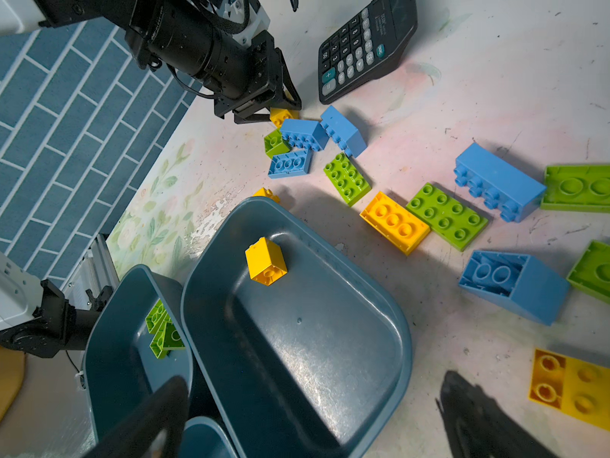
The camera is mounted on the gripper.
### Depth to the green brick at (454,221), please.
228 mm

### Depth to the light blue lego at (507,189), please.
197 mm

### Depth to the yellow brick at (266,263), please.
292 mm

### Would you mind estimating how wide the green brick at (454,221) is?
34 mm

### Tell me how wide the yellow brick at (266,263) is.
41 mm

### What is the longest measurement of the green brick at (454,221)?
62 mm

